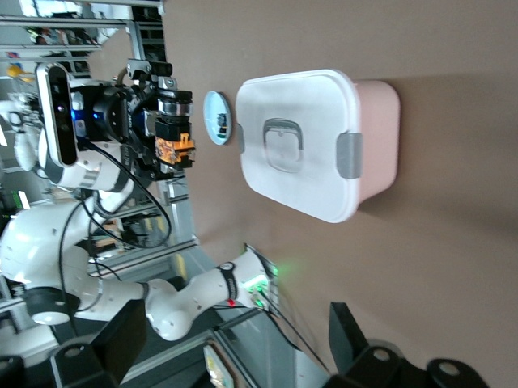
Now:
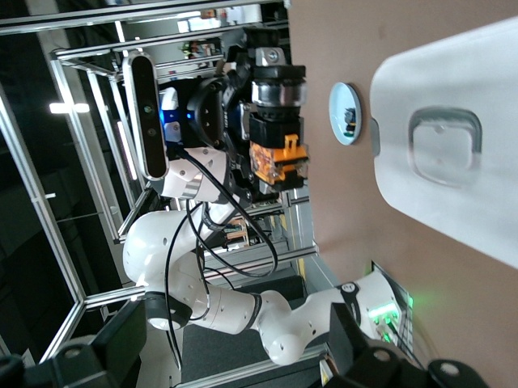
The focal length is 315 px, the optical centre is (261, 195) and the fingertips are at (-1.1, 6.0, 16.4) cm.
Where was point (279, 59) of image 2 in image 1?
[174, 85]
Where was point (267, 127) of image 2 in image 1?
[169, 128]
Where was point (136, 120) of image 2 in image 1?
[51, 117]
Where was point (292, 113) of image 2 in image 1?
[184, 120]
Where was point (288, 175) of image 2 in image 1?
[182, 158]
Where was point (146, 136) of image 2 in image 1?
[60, 130]
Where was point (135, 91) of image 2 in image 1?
[51, 94]
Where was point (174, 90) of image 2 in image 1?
[80, 95]
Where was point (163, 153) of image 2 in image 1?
[74, 145]
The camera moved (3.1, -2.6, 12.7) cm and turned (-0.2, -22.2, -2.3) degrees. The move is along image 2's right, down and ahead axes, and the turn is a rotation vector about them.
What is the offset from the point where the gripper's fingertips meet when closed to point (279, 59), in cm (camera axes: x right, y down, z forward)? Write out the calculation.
Same point in image 1: (174, 85)
Lens distortion: small
Corrected for the turn = (174, 85) rotated by (0.2, 22.2, 2.3) degrees = (303, 86)
Parallax in y = 86 - 59 = 27 px
Pixels from centre = 86 - 195 = -109 px
Depth = (focal length * move down - pixels from centre * move ahead) / parallax = (315 * (-2.6) - (-109) * 12.7) / 27 = (-819 - (-1384.3)) / 27 = 565.3 / 27 = 20.9 cm
Right of the camera = (x - centre x) * depth / focal length = (279 - 261) * 20.9 / 315 = 1.2 cm
Down from the camera = (y - centre y) * depth / focal length = (59 - 195) * 20.9 / 315 = -9.0 cm
From the fingertips = (right, down, depth) - fingertips = (1.2, -9.0, 20.9) - (-1.1, 6.0, 16.4) = (2.3, -15.0, 4.5) cm
Between the fingers? no
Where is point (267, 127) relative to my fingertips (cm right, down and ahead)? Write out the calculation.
Same point in image 1: (169, 128)
Lens distortion: small
Corrected for the turn = (169, 128) rotated by (0.2, 22.2, 2.3) degrees = (296, 128)
Parallax in x = 296 - 267 = 29 px
Pixels from centre = 296 - 261 = 35 px
Depth = (focal length * move right - pixels from centre * move ahead) / parallax = (315 * 3.1 - 35 * 12.7) / 29 = (976.5 - 444.5) / 29 = 532 / 29 = 18.3 cm
Right of the camera = (x - centre x) * depth / focal length = (267 - 261) * 18.3 / 315 = 0.3 cm
Down from the camera = (y - centre y) * depth / focal length = (127 - 195) * 18.3 / 315 = -4.0 cm
From the fingertips = (right, down, depth) - fingertips = (0.3, -4.0, 18.3) - (-1.1, 6.0, 16.4) = (1.4, -10.0, 1.9) cm
Between the fingers? no
